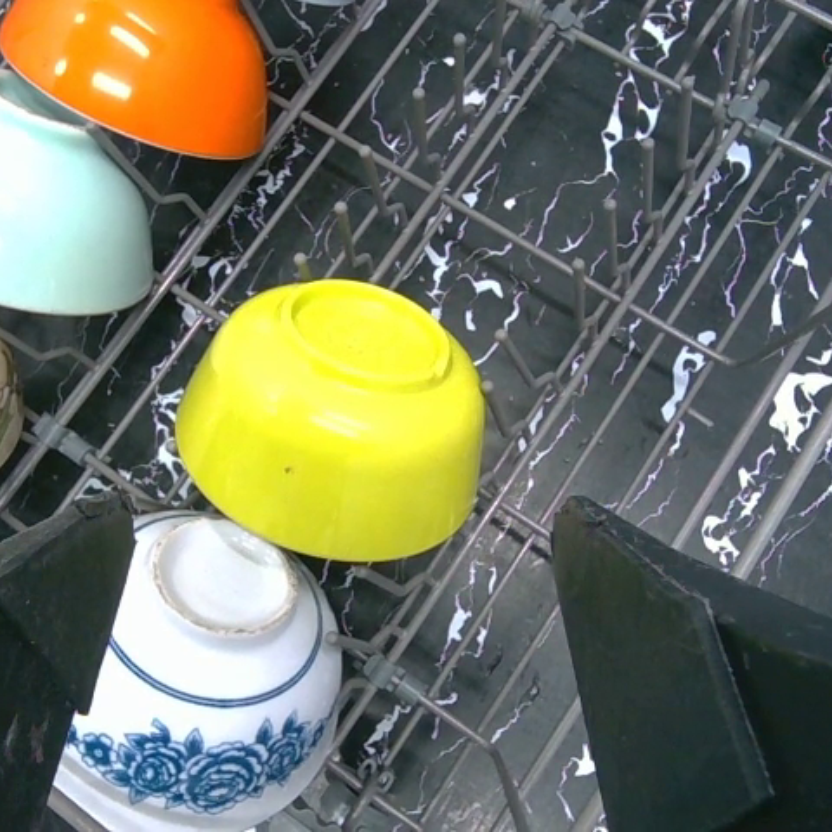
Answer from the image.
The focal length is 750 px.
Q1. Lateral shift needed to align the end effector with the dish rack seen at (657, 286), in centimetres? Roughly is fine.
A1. right 16cm

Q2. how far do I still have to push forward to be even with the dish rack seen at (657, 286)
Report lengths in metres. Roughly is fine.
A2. approx. 0.22m

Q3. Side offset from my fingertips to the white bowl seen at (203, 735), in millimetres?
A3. left 42mm

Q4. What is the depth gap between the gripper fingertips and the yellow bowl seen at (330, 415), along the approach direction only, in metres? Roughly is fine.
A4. approx. 0.07m

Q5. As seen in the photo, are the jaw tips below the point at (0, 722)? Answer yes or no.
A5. no

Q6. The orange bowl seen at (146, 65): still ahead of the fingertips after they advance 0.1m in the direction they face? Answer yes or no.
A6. yes

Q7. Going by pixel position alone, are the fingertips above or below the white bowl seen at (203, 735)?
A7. above

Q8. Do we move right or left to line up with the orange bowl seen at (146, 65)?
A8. left

